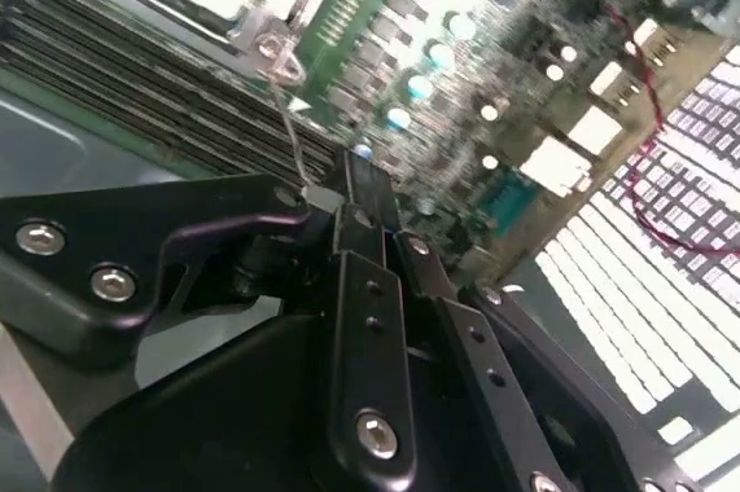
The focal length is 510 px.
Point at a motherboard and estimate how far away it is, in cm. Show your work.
Location: (447, 40)
Edges: (0, 85), (683, 85)
Span in pixels = 683 − 0 = 683 px
Physical span ≈ 25.7 cm
Depth = focal length × physical span ÷ span in pixels = 510 × 25.7 ÷ 683 = 19.2 cm
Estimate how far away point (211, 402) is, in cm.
6.5
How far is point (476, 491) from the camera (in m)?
0.068
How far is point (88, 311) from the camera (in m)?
0.065
